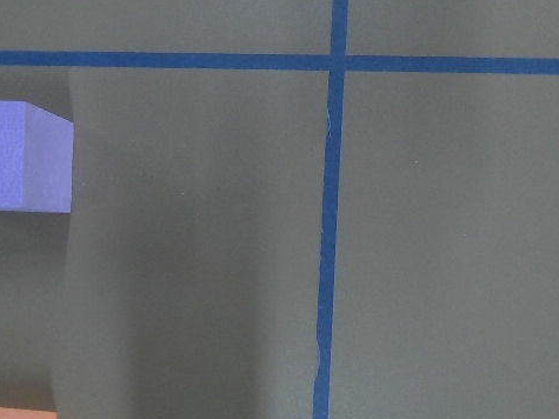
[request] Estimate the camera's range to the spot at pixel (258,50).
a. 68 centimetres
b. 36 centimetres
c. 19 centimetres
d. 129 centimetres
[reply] b
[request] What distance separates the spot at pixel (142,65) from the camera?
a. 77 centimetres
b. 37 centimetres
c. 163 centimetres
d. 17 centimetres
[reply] b
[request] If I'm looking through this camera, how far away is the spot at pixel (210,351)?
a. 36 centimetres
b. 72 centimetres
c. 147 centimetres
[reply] a
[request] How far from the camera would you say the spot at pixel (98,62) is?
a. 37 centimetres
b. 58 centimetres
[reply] a
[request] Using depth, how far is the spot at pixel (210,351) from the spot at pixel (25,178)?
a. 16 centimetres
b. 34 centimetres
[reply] a
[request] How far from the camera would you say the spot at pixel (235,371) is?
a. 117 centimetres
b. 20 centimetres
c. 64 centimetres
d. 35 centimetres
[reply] d
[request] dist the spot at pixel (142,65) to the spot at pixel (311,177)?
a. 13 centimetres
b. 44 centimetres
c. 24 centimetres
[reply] a
